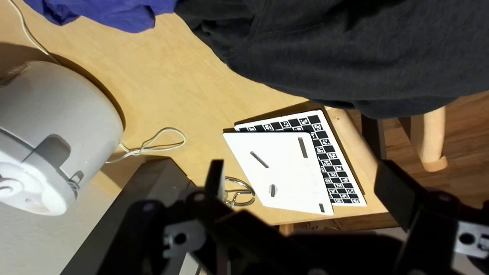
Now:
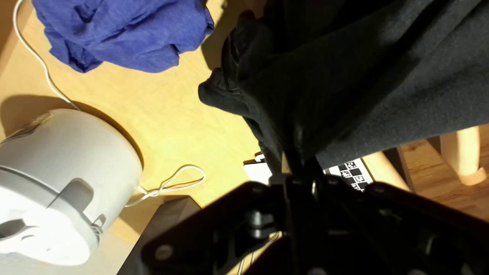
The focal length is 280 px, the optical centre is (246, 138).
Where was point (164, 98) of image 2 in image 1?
[145, 59]
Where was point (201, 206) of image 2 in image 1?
[182, 168]
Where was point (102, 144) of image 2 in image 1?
[80, 102]
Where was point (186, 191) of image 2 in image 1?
[167, 152]
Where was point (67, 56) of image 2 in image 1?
[42, 6]
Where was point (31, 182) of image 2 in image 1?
[6, 136]
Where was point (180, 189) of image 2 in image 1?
[161, 150]
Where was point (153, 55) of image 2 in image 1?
[124, 15]
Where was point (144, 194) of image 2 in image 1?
[126, 152]
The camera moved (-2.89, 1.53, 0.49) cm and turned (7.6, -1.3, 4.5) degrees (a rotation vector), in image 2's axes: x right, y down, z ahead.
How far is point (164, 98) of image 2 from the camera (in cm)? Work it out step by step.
Same point in image 1: (145, 59)
Lens distortion: small
With the camera's turn undone = (145, 59) rotated by (-7.6, 1.3, -4.5) degrees = (150, 106)
Shift in x = 150 − 164 = -14 px
Pixels from centre = 150 − 246 = -96 px
Depth = (focal length × move right − pixels from centre × move ahead) / shift = (280 × (-2.89) − (-96) × 0.49) / (-14) = (-809.2 − (-47.04)) / (-14) = -762.16 / (-14) = 54.4 cm
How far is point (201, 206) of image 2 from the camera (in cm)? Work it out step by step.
Same point in image 1: (182, 168)
Lens distortion: small
With the camera's turn undone = (182, 168) rotated by (-7.6, 1.3, -4.5) degrees = (191, 211)
Shift in x = 191 − 201 = -10 px
Pixels from centre = 191 − 246 = -55 px
Depth = (focal length × move right − pixels from centre × move ahead) / shift = (280 × (-2.89) − (-55) × 0.49) / (-10) = (-809.2 − (-26.95)) / (-10) = -782.25 / (-10) = 78.2 cm
